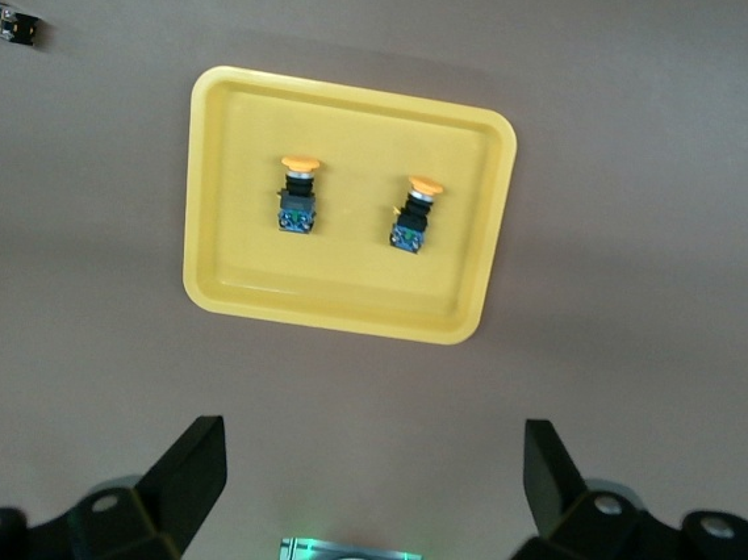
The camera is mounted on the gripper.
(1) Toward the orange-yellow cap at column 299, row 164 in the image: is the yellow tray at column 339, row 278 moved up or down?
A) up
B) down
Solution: A
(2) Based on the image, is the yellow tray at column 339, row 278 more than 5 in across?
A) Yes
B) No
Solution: A
